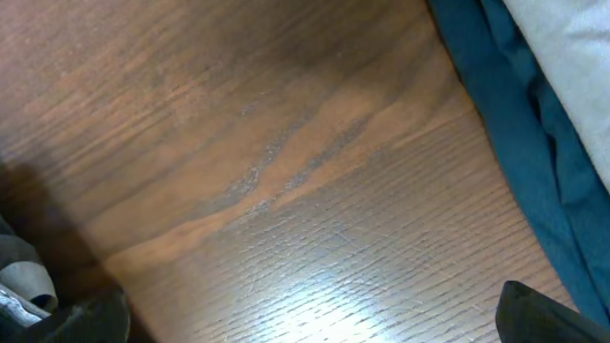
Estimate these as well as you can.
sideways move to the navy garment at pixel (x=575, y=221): 5.4 in right
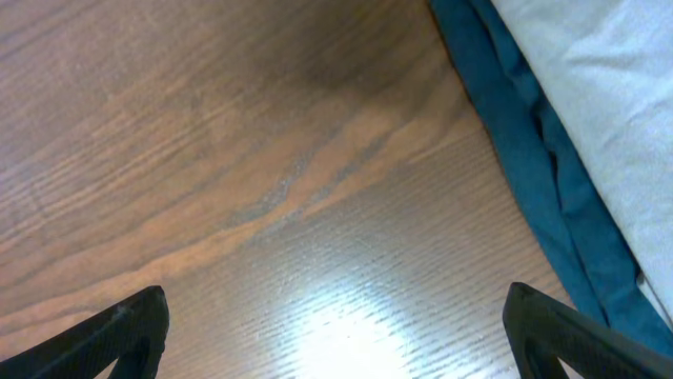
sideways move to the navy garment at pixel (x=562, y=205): 5.1 in right
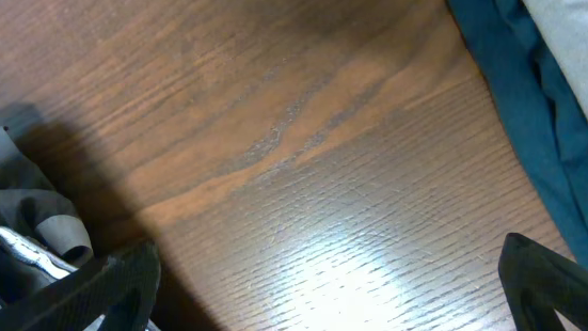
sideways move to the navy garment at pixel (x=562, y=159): 5.2 in right
